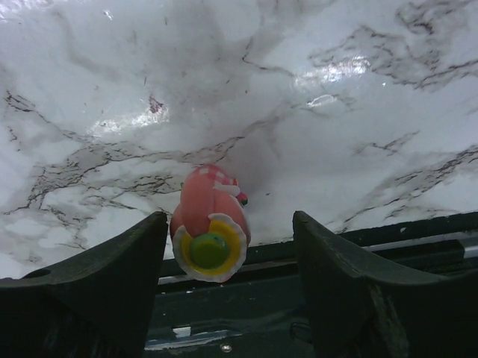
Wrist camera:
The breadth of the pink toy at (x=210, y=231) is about 36 mm.
